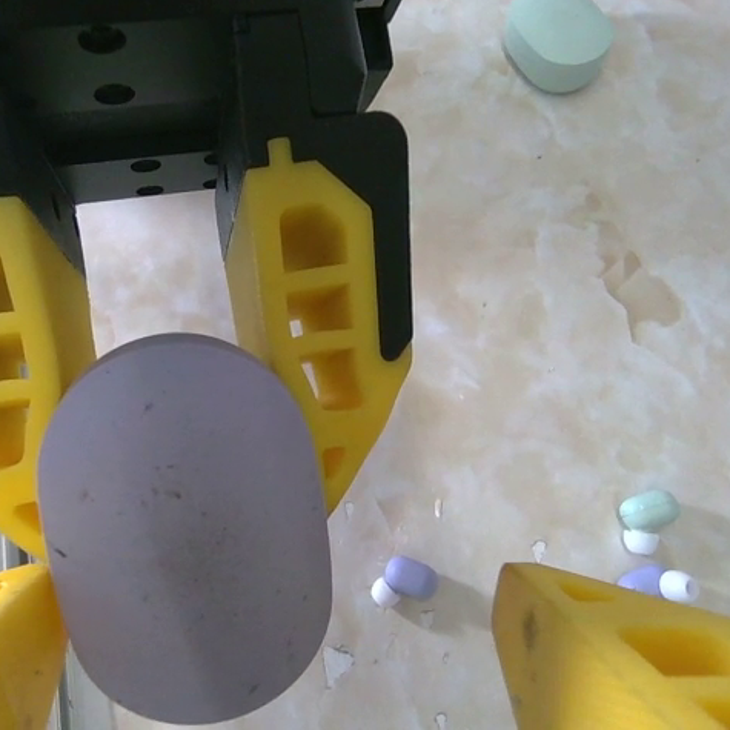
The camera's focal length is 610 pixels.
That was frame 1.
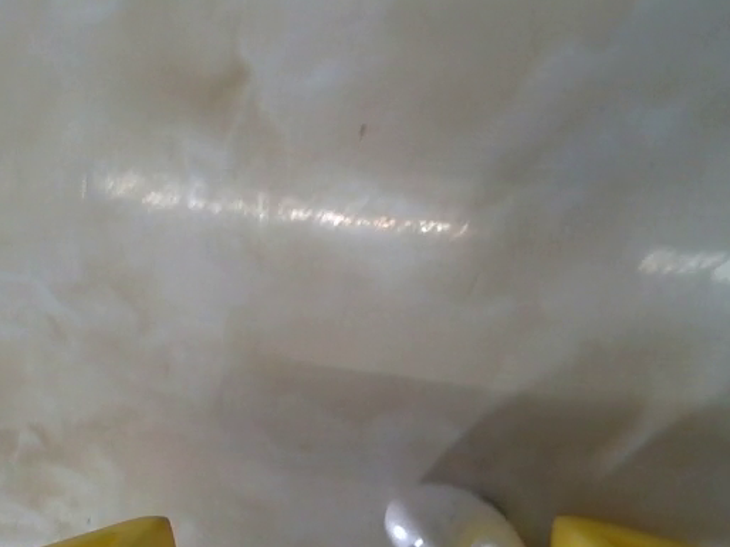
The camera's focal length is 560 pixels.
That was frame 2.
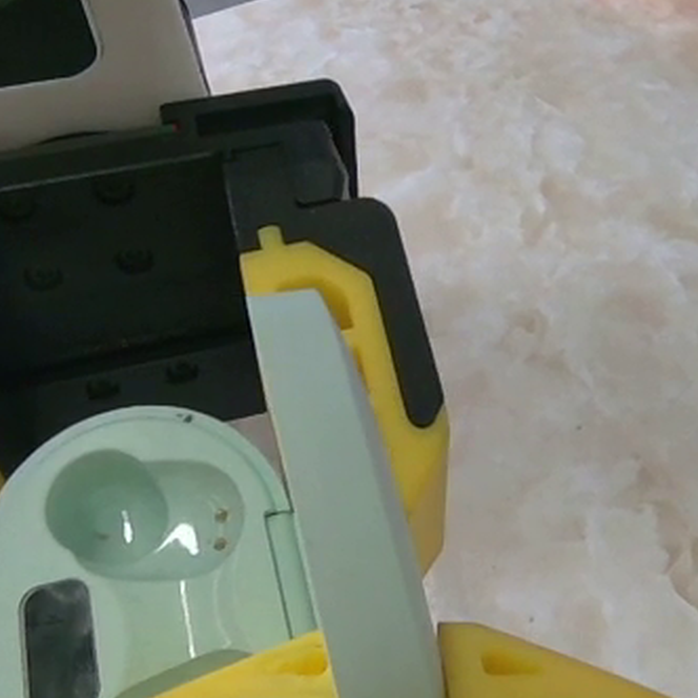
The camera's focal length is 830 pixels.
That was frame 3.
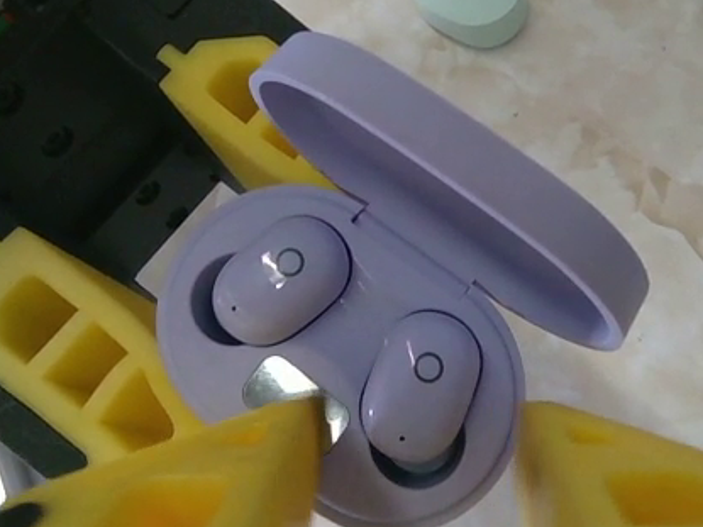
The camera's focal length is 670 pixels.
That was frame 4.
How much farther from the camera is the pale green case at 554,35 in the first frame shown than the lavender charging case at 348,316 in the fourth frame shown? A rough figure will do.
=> 206 millimetres
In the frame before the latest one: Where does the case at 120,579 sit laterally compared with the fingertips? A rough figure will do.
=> 33 millimetres to the left
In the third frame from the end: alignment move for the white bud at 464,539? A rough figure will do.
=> 17 millimetres to the right; 1 millimetre up
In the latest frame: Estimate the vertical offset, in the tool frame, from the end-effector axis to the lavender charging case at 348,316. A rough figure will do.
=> 12 millimetres up
